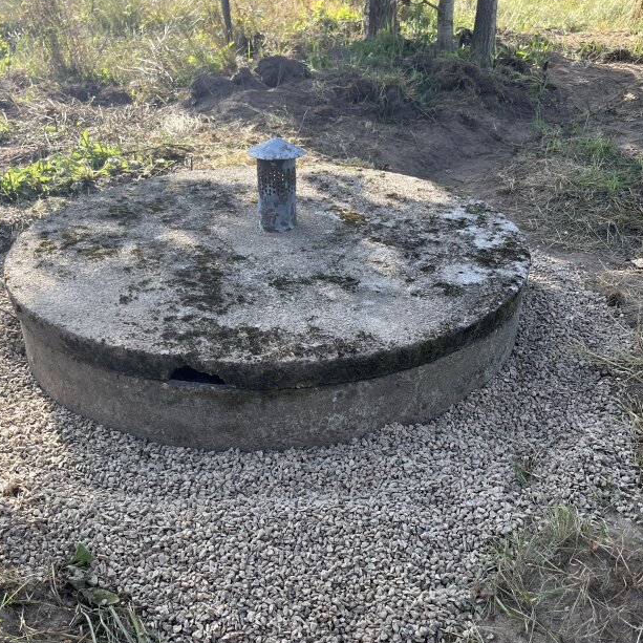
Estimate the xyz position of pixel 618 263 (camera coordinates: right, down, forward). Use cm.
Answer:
(172, -33, 415)

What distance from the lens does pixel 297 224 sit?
3463 millimetres

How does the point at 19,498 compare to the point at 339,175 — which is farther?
the point at 339,175

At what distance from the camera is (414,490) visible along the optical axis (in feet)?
8.17

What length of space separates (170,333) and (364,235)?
3.88ft

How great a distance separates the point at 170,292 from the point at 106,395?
0.49 m

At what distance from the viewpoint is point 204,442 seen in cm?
262

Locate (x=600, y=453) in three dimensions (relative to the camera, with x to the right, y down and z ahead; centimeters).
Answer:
(104, 49, 265)

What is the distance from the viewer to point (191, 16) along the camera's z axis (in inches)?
326

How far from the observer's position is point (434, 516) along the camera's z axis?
93.8 inches

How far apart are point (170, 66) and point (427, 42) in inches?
104

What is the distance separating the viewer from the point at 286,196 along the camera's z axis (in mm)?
3296

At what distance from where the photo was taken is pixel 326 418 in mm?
2606

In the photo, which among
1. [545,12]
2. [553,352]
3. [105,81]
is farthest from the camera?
[545,12]

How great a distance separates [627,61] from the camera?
7514 mm

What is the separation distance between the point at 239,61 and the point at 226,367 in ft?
18.7

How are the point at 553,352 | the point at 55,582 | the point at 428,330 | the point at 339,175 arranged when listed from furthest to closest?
the point at 339,175 > the point at 553,352 > the point at 428,330 > the point at 55,582

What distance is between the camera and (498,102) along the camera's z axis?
6.45 m

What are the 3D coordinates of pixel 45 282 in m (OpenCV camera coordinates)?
(-1.14, -0.16, 2.92)

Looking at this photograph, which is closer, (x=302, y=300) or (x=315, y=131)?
(x=302, y=300)

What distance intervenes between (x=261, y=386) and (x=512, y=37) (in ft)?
23.1

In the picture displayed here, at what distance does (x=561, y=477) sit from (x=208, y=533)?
4.14 ft

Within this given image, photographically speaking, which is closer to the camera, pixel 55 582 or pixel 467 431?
pixel 55 582
